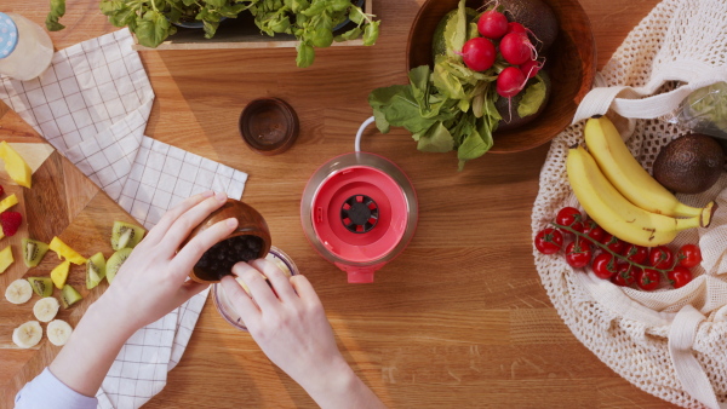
The small wooden bowl at (244,229) is at a depth of 74cm.
The range from the camera to the wooden bowl with blueberries at (233,243) is 77cm.
Seen from the camera, the avocado at (690,163) lies at a depth of 86cm.
The camera is separated from the point at (68,64) by 94cm.
